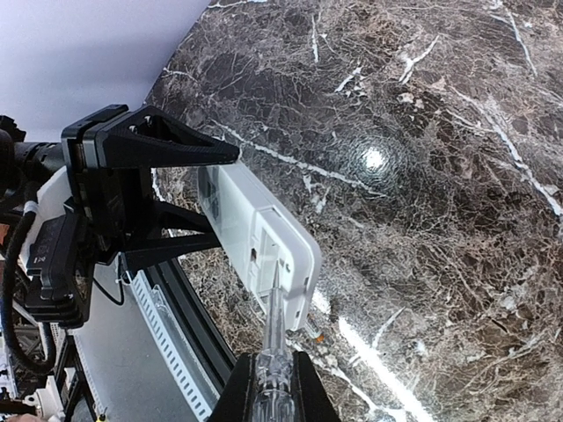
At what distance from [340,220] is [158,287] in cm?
29.7

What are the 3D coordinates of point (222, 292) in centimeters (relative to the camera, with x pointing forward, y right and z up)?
(34.9, -6.1, -9.6)

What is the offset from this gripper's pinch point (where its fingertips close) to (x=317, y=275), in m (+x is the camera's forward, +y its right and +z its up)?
(0.026, 0.017, 0.026)

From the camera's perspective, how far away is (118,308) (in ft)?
1.62

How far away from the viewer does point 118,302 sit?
492mm

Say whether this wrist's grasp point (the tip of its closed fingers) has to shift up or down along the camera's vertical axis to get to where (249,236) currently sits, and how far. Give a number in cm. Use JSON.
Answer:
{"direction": "up", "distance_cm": 4.1}

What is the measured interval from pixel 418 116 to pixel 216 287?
291 mm

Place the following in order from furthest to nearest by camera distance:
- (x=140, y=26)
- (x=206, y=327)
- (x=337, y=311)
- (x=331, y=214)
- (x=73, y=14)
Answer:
(x=140, y=26), (x=73, y=14), (x=206, y=327), (x=331, y=214), (x=337, y=311)

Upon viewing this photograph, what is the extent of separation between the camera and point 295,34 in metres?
0.35

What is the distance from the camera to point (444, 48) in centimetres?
23.4

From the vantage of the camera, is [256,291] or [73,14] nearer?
[256,291]

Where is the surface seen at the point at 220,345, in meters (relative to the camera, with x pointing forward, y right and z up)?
(0.336, -0.064, -0.160)

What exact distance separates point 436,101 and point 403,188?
89mm

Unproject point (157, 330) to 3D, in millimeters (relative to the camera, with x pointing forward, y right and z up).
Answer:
(410, -175, -179)

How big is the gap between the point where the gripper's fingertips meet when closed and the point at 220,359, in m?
0.28

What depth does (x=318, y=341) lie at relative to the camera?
26.7 centimetres

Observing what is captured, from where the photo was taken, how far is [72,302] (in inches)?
4.02

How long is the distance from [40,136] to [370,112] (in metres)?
0.67

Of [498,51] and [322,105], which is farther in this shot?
[322,105]

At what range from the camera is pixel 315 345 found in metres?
0.27

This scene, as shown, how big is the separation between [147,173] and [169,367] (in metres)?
0.31

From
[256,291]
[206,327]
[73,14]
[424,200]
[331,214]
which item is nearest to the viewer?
[256,291]

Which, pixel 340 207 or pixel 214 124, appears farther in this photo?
pixel 214 124

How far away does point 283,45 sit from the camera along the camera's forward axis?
0.36m

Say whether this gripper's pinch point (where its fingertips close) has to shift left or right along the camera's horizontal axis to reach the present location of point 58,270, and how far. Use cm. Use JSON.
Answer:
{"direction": "left", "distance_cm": 8.7}

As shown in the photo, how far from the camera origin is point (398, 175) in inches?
9.84

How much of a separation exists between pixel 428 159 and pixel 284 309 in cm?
19.1
